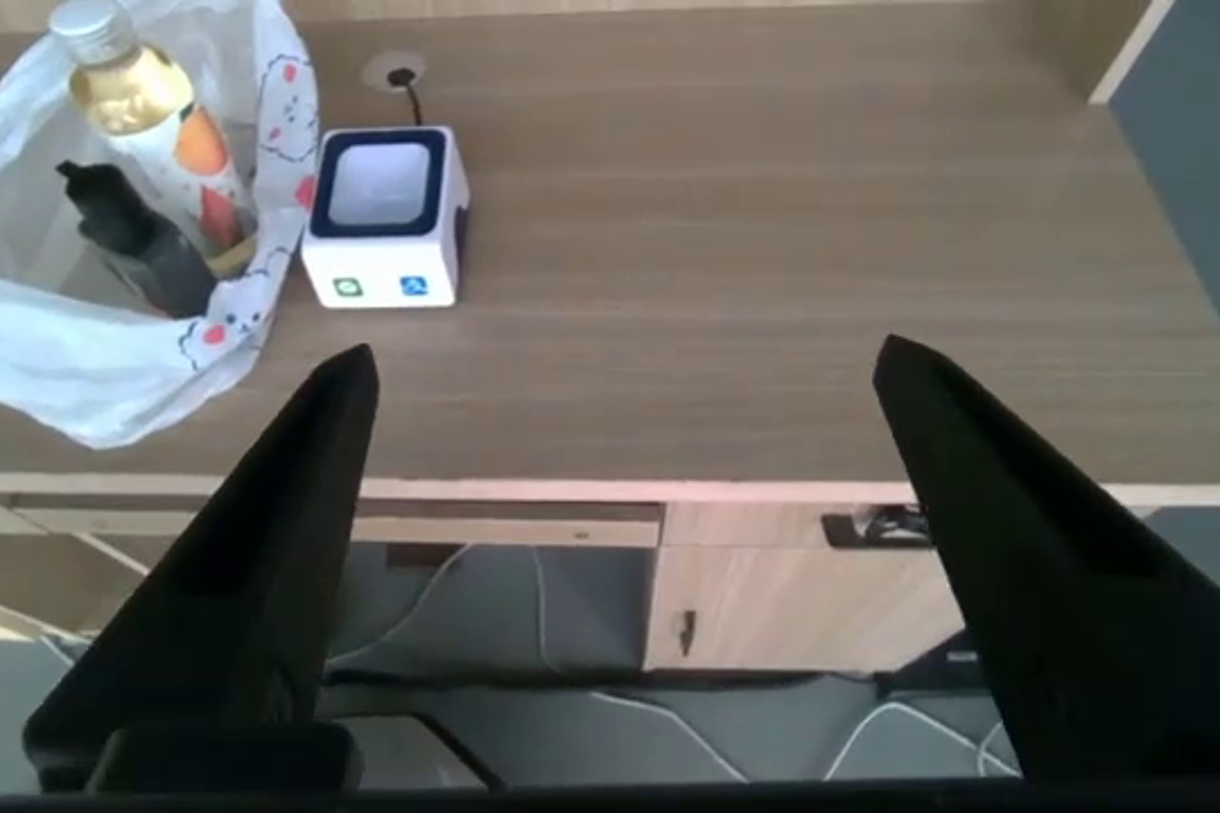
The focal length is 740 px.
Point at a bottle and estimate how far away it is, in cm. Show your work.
Location: (132, 91)
Opposite edges: (117, 150), (192, 86)
Apparent span = √((192 − 117)² + (150 − 86)²) = 99 px
Real span ≈ 6.0 cm
Distance from the camera = focal length × real span / apparent span = 740 × 6.0 / 99 = 44.8 cm
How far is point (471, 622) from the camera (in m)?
1.108
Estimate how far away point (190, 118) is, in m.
0.454
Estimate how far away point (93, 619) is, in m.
1.031
